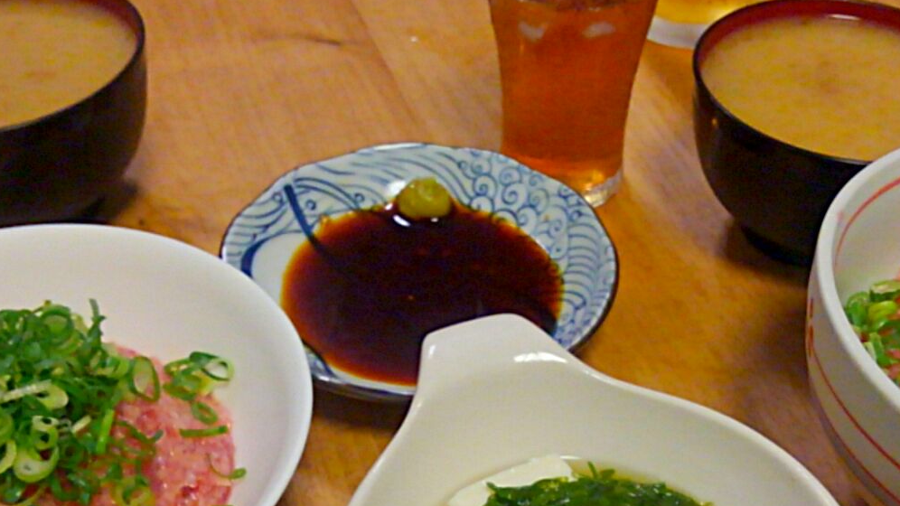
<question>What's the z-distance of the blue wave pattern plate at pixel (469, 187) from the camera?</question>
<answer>~16.5 inches</answer>
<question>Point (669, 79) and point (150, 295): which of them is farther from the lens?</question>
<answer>Point (669, 79)</answer>
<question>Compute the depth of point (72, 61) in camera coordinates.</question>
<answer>~15.8 inches</answer>
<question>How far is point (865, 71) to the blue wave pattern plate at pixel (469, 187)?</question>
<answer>~5.4 inches</answer>
